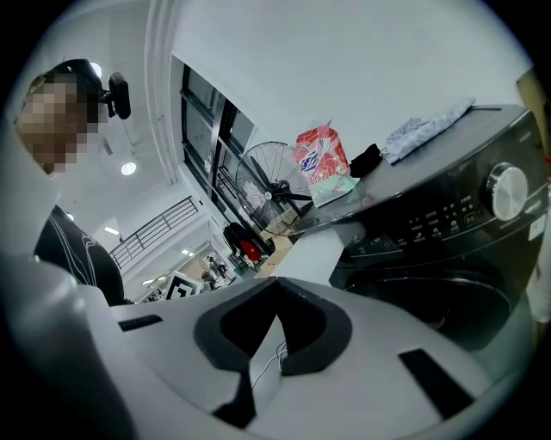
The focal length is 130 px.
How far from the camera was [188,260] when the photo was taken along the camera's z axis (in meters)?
4.406

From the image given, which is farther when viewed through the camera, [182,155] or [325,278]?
[182,155]

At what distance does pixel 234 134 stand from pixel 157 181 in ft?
15.652

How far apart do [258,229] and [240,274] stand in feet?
6.565

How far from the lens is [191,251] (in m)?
4.592

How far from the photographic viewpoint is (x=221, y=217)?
4.300m

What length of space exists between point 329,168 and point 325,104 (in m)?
0.731

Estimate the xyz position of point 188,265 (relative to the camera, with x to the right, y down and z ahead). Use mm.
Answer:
(-3487, 1984, 4345)

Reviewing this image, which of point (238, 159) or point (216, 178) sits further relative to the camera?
point (216, 178)

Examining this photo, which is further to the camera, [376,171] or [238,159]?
[238,159]

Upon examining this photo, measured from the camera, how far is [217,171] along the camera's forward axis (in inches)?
112.07

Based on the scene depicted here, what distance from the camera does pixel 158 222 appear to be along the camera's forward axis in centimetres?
413.0

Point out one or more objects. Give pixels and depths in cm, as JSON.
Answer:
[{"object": "drawer", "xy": [318, 249], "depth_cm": 30.8}]

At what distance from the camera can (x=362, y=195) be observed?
0.240m

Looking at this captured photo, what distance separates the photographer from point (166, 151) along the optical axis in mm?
3448

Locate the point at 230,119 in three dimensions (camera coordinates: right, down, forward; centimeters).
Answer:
(-76.2, -159.1, 177.5)

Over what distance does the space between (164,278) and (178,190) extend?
3.711 m

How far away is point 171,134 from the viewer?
2.896m
